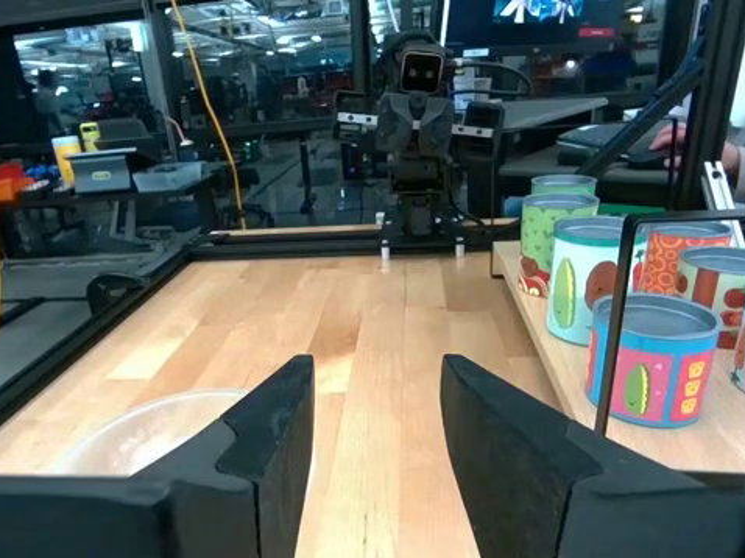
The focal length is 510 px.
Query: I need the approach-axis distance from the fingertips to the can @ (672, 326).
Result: About 6.2 in.
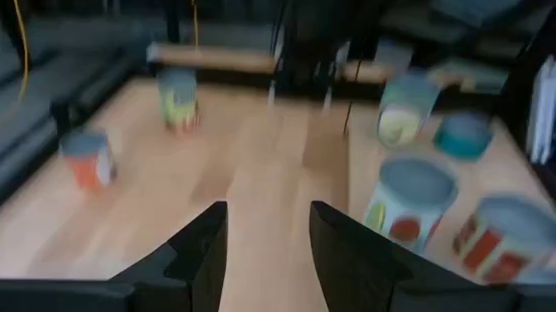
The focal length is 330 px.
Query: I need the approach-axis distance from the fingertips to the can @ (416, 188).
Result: About 6.4 in.
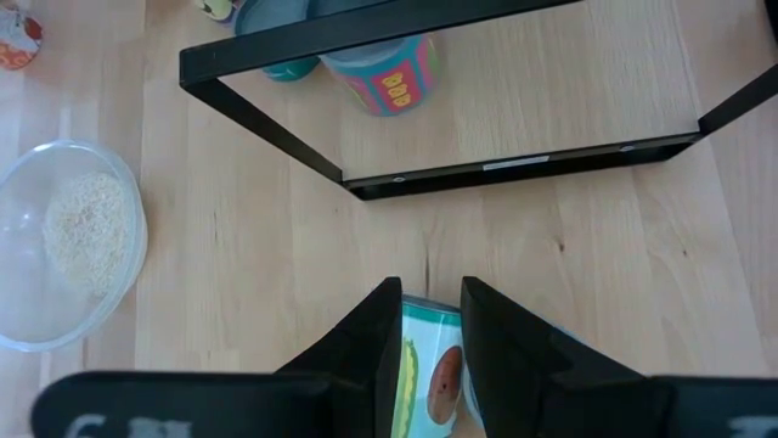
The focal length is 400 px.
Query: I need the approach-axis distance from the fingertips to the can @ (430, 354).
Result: About 2.8 in.
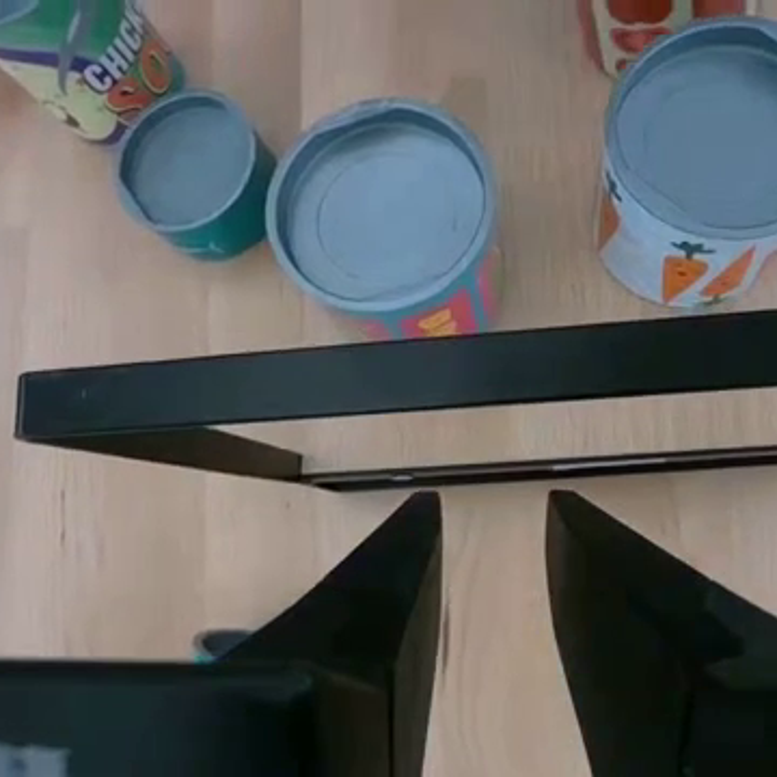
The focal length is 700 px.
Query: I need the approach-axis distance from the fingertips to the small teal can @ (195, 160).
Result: About 8.5 in.
